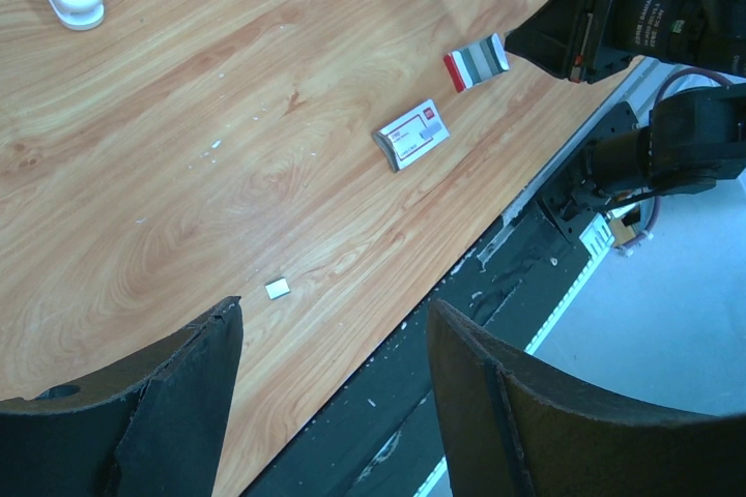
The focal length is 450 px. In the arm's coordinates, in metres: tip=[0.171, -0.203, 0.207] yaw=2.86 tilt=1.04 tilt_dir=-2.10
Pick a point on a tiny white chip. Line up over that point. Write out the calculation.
Tiny white chip: pixel (277, 288)
Going straight down, the gripper lands at: (227, 300)
Offset right in the picture ≈ 0.038 m
Offset up in the picture ≈ 0.009 m
Picture right, in the arm's axes = (cos(yaw), sin(yaw)) = (cos(2.86), sin(2.86)) = (-0.961, 0.278)
Picture up, in the arm's axes = (-sin(yaw), cos(yaw)) = (-0.278, -0.961)
Move = offset right * picture right + offset up * picture up = 0.038 * (-0.961, 0.278) + 0.009 * (-0.278, -0.961) = (-0.039, 0.002) m
Target = tip + move = (0.171, -0.203) + (-0.039, 0.002) = (0.132, -0.201) m
Length of the move = sqrt((-0.039)^2 + 0.002^2) = 0.039 m
Lined up to begin with (within 0.02 m)? 0.039 >= 0.02, so no
